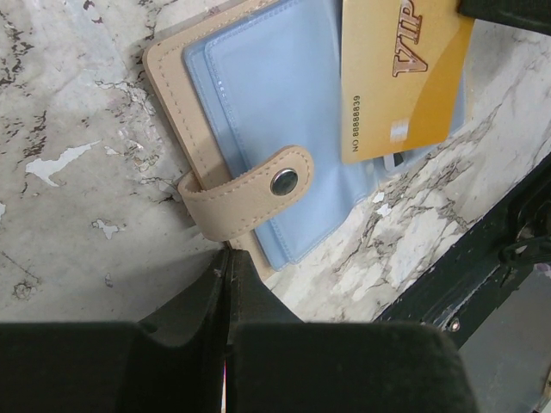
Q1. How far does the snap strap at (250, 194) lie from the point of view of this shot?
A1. 12 cm

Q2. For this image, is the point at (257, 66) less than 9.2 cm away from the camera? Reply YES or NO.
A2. NO

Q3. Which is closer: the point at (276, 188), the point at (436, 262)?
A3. The point at (276, 188)

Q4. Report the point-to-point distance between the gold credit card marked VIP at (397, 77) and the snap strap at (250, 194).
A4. 8 cm

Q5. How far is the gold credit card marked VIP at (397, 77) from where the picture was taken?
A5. 15 cm

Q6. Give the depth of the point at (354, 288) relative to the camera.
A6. 22 cm

